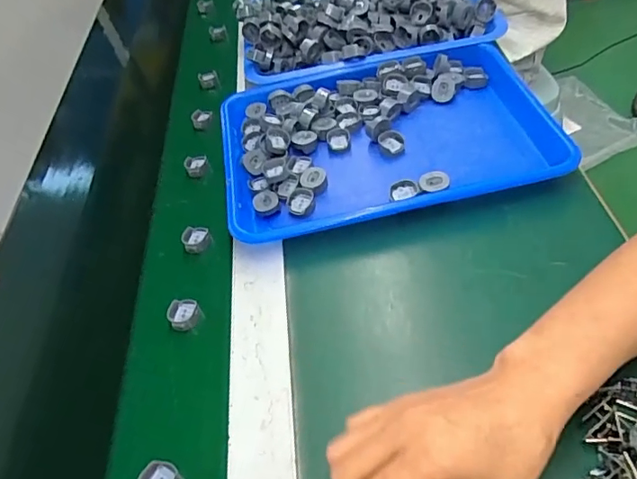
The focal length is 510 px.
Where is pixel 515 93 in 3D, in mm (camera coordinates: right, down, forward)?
(223, -166, 580)

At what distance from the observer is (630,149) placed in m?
1.410

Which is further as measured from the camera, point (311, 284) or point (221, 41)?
point (221, 41)

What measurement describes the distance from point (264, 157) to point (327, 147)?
0.070 metres

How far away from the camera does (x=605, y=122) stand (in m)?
1.550

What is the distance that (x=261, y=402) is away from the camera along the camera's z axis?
1.273 feet

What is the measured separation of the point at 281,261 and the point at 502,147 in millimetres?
255

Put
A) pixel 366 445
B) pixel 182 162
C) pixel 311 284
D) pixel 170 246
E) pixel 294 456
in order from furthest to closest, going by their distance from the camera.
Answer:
pixel 182 162
pixel 170 246
pixel 311 284
pixel 294 456
pixel 366 445

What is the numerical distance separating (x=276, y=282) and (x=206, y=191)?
181 millimetres

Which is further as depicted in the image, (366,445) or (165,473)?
(165,473)

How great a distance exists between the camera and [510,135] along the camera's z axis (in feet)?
1.753

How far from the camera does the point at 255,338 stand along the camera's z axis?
0.426 m

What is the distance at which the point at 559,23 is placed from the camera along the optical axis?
90.3cm

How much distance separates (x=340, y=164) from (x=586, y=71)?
1455mm

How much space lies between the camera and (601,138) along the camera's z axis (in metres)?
1.534

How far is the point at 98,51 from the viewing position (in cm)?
134.0

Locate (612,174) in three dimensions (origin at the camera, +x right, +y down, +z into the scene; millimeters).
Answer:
(773, -172, 1347)

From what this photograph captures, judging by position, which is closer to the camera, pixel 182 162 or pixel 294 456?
pixel 294 456

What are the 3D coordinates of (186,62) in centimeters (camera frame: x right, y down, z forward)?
(-18.5, -24.8, 71.8)

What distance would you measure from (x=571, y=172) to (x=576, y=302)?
0.573 feet

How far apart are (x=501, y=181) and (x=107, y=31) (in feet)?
4.234

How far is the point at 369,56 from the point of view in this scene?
62.0 centimetres

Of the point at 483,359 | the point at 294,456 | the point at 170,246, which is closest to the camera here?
the point at 294,456
